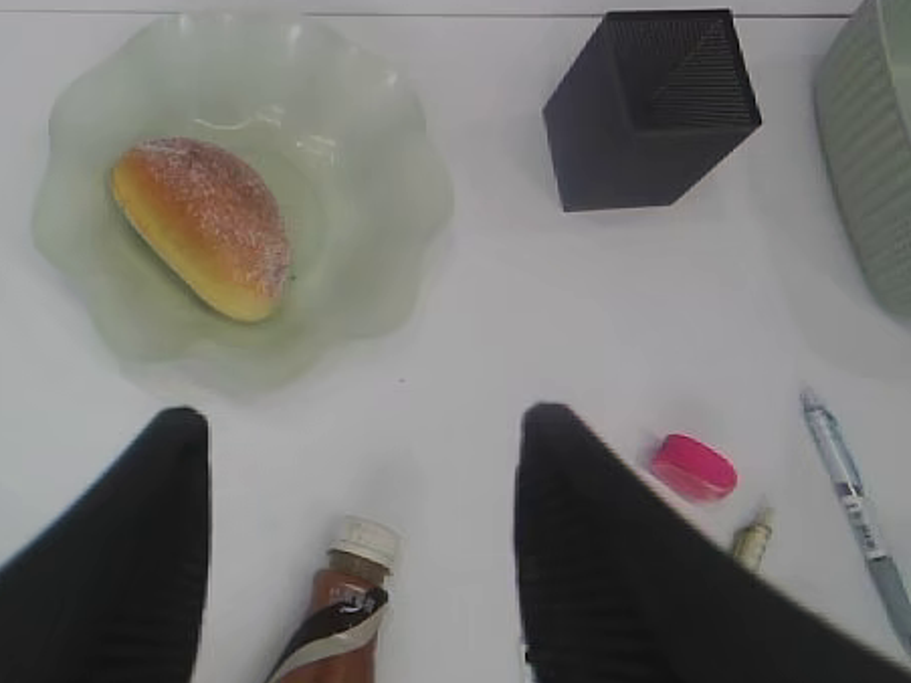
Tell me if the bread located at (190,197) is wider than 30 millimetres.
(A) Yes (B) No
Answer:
(A)
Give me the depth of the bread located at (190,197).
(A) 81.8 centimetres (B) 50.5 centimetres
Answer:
(B)
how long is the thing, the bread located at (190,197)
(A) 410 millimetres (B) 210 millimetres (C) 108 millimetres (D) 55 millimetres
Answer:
(C)
